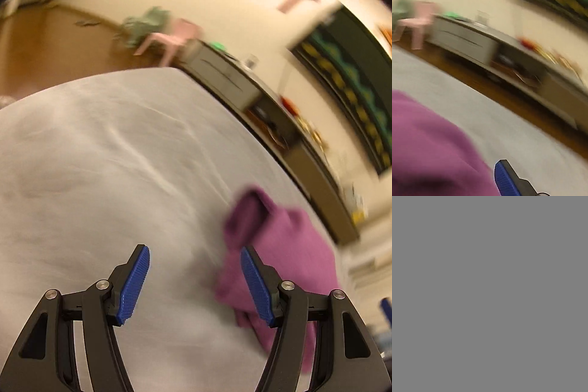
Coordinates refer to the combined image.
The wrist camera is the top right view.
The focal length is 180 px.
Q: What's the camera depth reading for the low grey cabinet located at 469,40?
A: I'd say 1.52 m.
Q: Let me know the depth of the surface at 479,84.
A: Somewhere near 1.63 m.
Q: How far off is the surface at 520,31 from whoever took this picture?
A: Close to 1.59 m.
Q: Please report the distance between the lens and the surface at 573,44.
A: 1.46 m.
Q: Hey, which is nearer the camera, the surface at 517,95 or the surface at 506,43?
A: I'd say the surface at 506,43.
